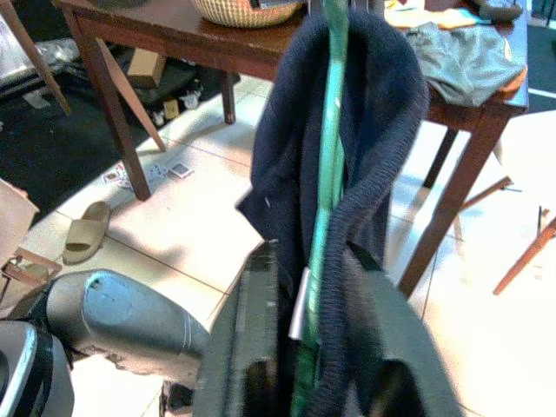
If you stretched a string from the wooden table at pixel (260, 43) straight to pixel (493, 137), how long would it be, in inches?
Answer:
16.8
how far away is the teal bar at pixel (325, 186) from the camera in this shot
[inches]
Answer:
4.2
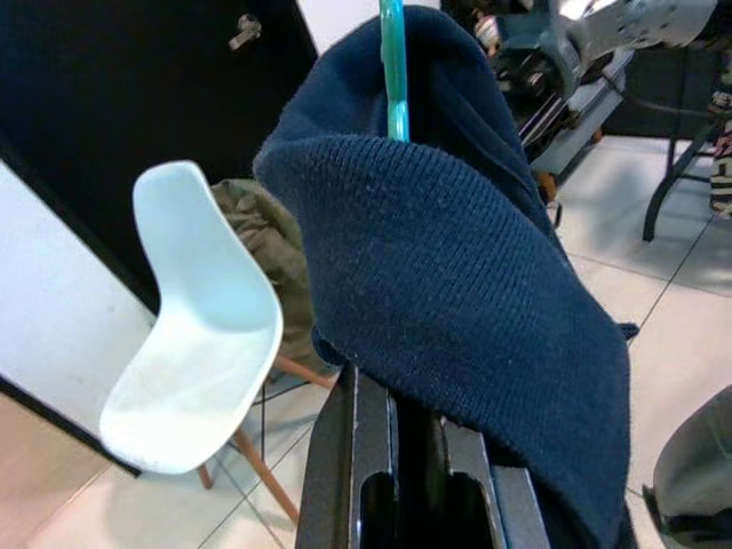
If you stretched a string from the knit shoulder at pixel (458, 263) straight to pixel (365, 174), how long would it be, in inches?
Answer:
0.8
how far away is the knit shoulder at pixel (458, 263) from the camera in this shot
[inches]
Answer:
2.9
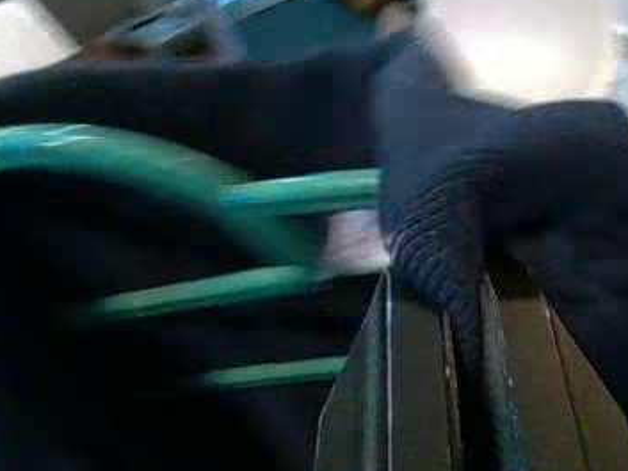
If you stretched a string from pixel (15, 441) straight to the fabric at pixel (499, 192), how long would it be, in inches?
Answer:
2.8
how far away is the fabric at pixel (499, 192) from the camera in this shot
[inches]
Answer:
3.2
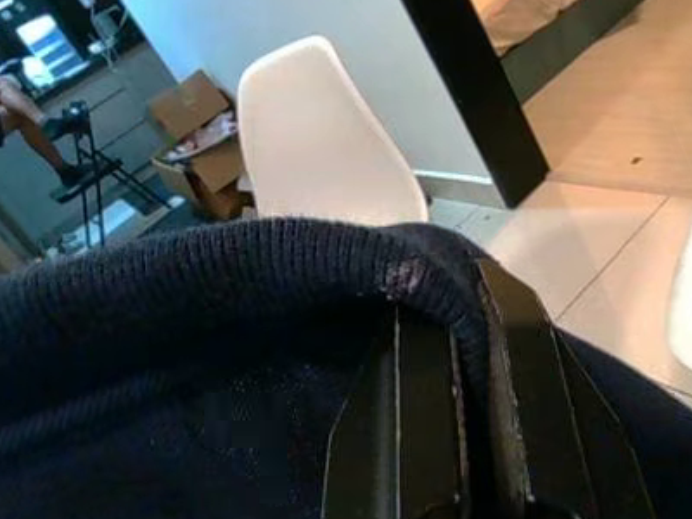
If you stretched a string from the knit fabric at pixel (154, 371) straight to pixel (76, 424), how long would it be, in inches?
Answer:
0.6
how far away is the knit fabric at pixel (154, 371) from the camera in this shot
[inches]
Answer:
4.1
